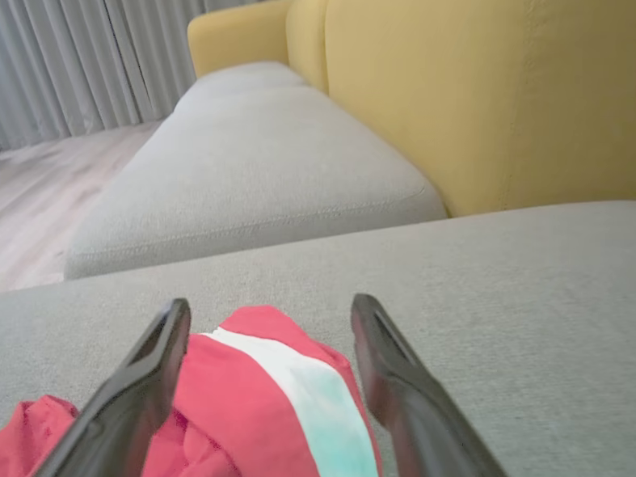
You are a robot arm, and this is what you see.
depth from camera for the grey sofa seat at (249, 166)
Roughly 658 mm.
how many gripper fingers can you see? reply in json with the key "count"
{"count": 2}
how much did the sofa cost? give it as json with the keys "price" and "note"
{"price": null, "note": "can't tell the price from a photo"}
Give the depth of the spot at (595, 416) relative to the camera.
Roughly 194 mm.
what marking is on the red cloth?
a wide white stripe
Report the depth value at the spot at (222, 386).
Roughly 140 mm.
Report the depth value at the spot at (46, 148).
Roughly 3051 mm.
